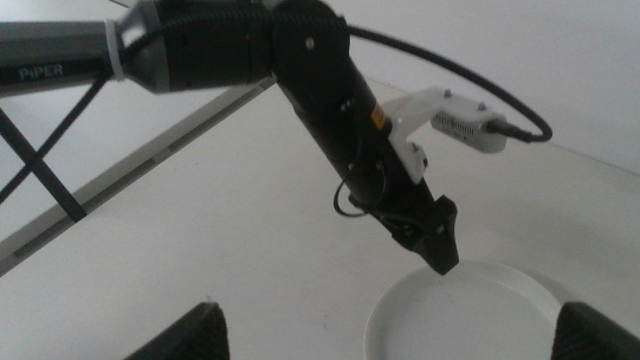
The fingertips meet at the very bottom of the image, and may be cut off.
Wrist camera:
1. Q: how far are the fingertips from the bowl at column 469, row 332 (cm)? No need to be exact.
42 centimeters.
